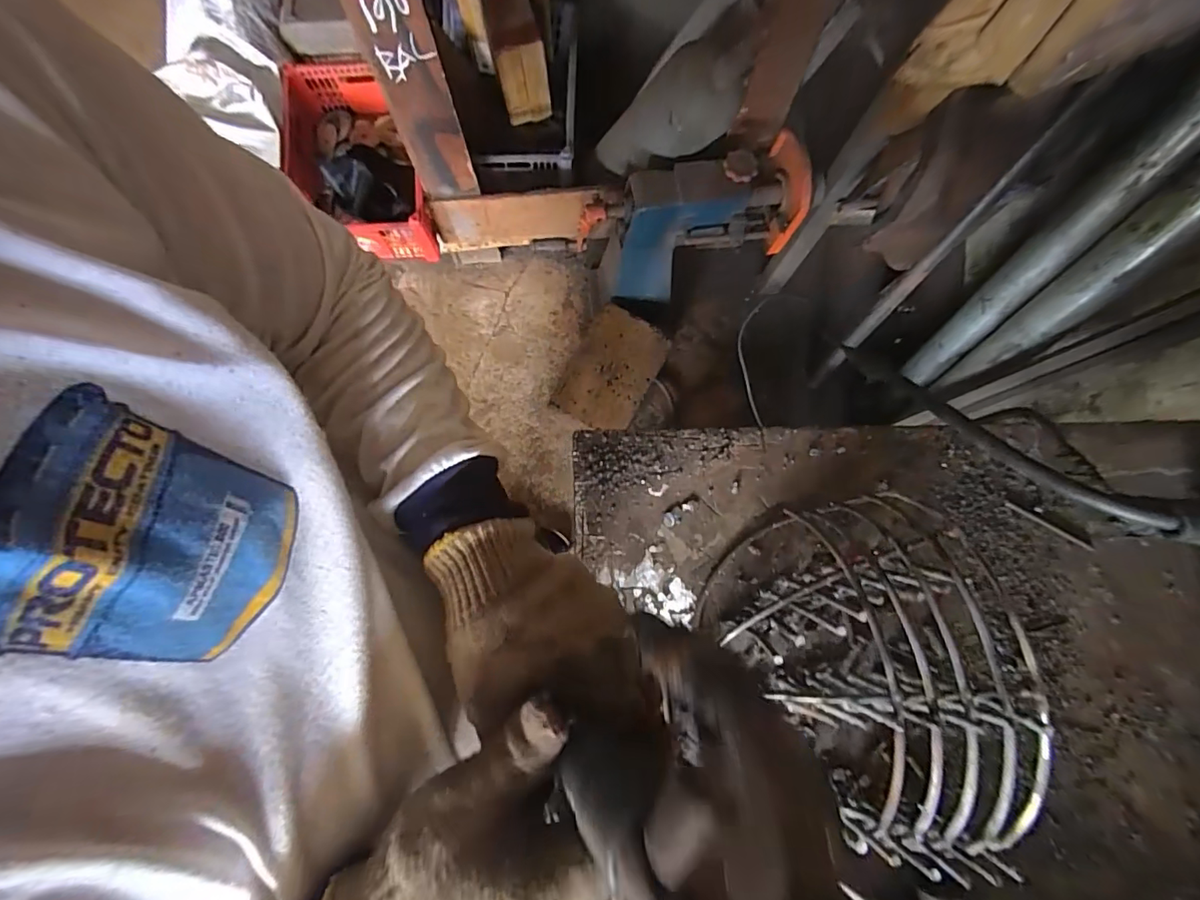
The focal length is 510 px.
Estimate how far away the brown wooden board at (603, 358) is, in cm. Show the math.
Endpoints: (640, 318), (581, 424)
Real size ≈ 29.8 cm
Size in the image = sqrt((640 - 581)^2 + (424 - 318)^2) = 121 px
Distance = focal length * real size / size in the image = 510 * 29.8 / 121 = 125.6 cm
